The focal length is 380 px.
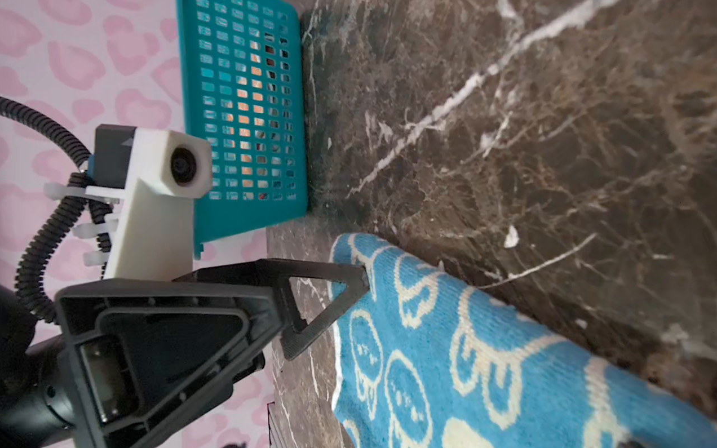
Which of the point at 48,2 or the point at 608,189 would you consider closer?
the point at 608,189

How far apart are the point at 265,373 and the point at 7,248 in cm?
41.5

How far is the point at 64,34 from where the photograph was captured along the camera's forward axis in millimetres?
654

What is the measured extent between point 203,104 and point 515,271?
303mm

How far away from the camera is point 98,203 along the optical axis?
237mm

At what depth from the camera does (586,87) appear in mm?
106

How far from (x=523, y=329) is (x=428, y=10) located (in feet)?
0.489

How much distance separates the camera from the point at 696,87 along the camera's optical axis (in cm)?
7.8

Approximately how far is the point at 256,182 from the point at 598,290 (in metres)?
0.322

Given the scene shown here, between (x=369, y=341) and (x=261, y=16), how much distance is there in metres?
0.300

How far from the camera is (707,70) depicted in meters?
0.076

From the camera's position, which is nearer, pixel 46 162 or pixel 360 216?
pixel 360 216

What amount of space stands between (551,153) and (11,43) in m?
0.767

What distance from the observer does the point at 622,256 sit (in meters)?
0.095

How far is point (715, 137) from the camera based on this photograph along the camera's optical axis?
0.244 ft

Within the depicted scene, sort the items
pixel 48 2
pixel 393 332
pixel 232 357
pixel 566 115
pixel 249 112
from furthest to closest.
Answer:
pixel 48 2
pixel 249 112
pixel 393 332
pixel 232 357
pixel 566 115

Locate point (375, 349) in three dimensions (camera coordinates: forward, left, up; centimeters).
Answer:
(22.9, -1.2, -7.2)

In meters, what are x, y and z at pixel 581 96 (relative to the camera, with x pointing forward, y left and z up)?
(0.107, -0.068, 0.037)

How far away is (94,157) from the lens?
226mm

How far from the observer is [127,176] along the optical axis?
0.217 metres

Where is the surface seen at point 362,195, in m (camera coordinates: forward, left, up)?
(0.277, -0.005, 0.018)

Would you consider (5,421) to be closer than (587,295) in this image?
No

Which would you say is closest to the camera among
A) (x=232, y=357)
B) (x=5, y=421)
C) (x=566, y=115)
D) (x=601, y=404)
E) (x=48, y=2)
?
(x=601, y=404)
